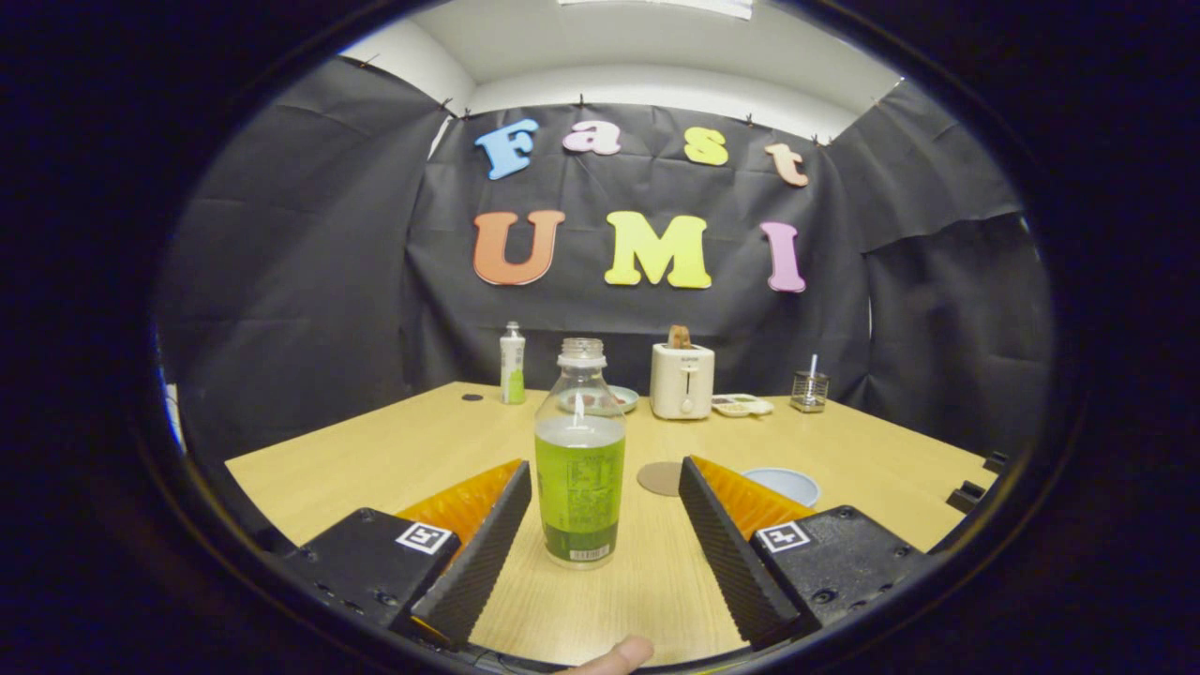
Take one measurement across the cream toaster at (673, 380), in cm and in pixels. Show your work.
Physical size ≈ 13.1 cm
Edge pixels: (651, 380), (713, 382)
Size in the image = √((713 - 651)² + (382 - 380)²) = 62 px
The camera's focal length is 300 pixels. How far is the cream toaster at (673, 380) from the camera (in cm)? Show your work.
Distance = focal length · physical size / size in the image = 300 · 13.1 / 62 = 63.4 cm
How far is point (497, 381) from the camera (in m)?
0.912
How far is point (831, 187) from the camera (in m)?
0.865
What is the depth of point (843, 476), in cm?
26.8
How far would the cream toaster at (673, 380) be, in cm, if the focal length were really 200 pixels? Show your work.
Distance = focal length · physical size / size in the image = 200 · 13.1 / 62 = 42.3 cm
